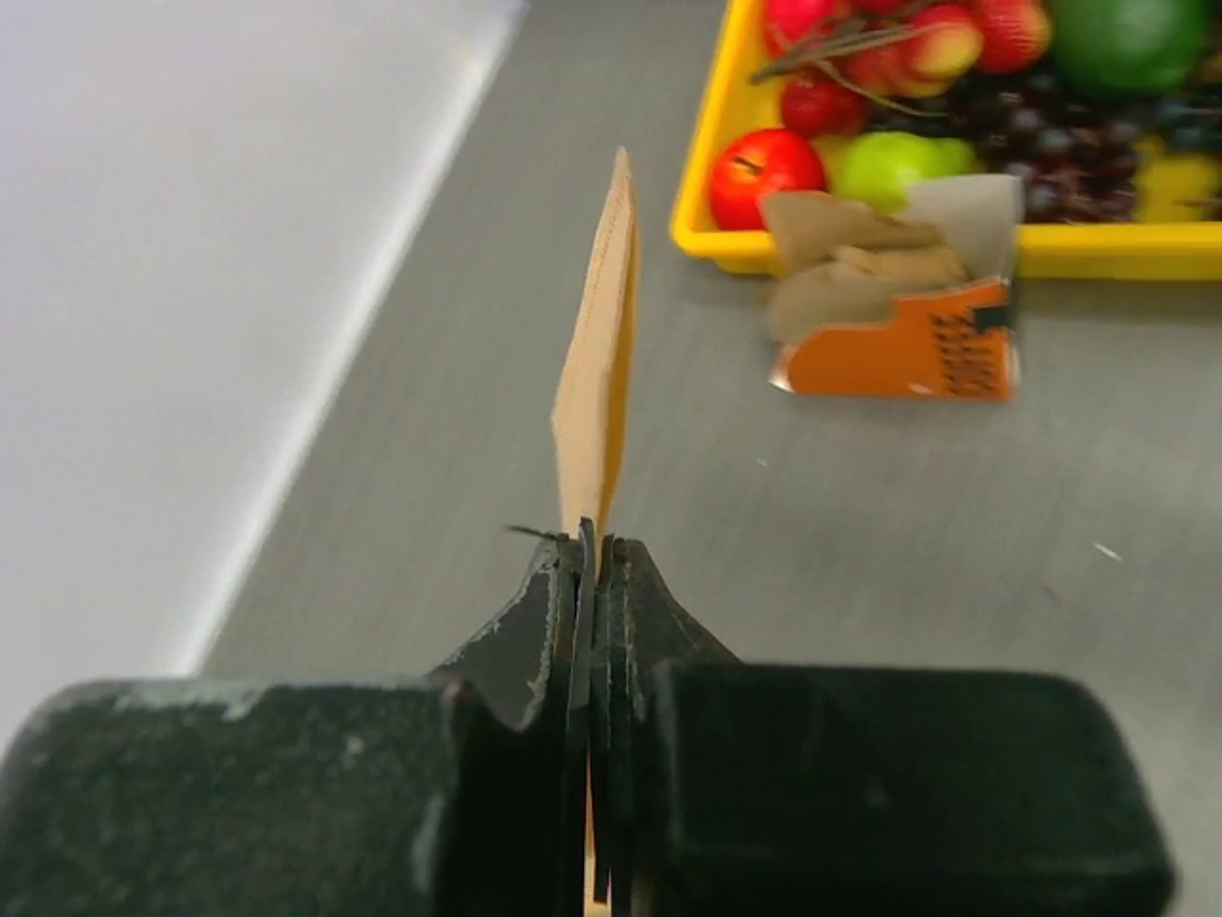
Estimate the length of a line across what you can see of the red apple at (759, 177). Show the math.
True span: about 6.8 cm
Edges: (711, 210), (808, 145)
Span in pixels = sqrt((808 - 711)^2 + (210 - 145)^2) = 117 px
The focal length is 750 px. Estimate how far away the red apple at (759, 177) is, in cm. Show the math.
Depth = focal length * true span / span in pixels = 750 * 6.8 / 117 = 43.6 cm
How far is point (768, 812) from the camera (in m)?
0.032
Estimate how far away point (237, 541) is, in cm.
69.4
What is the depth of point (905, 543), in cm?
42.4
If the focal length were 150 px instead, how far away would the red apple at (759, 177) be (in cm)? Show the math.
Depth = focal length * true span / span in pixels = 150 * 6.8 / 117 = 8.7 cm
